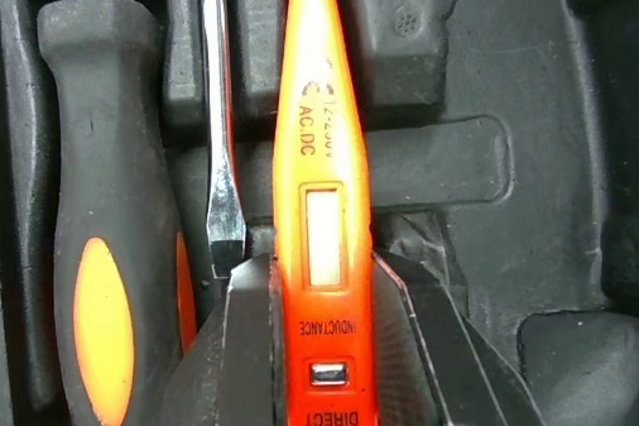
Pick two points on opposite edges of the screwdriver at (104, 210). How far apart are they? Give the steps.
Actual size ≈ 2.2 cm
Opposite edges: (58, 215), (175, 203)
Size in the image = √((175 − 58)² + (215 − 203)²) = 118 px
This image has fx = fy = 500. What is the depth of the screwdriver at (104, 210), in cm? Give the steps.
Depth = focal length × actual size ÷ size in the image = 500 × 2.2 ÷ 118 = 9.3 cm
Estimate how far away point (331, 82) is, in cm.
9.5
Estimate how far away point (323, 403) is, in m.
0.09
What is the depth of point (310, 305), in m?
0.09
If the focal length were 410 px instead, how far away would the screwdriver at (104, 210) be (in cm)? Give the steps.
Depth = focal length × actual size ÷ size in the image = 410 × 2.2 ÷ 118 = 7.6 cm
